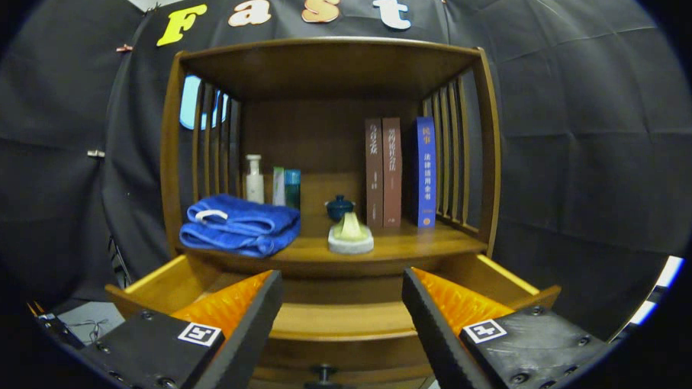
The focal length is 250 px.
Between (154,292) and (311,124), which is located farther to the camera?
(311,124)

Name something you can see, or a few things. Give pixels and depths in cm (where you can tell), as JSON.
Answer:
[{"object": "drawer", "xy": [337, 319]}, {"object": "dark lidded pot", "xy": [340, 207], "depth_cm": 57.3}, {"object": "pale bottle", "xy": [254, 179], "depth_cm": 55.9}, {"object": "countertop", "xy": [398, 245], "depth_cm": 41.7}, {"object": "dark knob", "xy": [323, 371]}, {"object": "folded blue towel", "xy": [239, 225], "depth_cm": 37.2}]

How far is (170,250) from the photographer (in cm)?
33.1

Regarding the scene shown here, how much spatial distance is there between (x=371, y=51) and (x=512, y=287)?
0.455m

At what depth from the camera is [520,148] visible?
2.565 feet

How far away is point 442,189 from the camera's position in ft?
1.825

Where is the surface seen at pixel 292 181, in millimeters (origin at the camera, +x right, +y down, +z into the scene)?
(-123, -32, 566)

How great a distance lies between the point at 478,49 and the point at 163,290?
2.222ft

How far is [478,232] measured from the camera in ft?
1.277

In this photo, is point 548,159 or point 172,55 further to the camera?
point 172,55

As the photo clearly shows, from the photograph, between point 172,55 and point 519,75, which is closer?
point 519,75

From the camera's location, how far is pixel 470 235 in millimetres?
426

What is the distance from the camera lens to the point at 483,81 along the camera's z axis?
0.338 metres

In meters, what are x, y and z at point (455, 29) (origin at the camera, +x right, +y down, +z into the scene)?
(0.620, -1.025, 0.983)

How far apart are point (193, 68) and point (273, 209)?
348mm

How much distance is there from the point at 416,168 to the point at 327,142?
266 mm

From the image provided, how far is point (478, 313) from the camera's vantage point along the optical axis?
8.4cm

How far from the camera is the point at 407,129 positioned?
66.7 centimetres
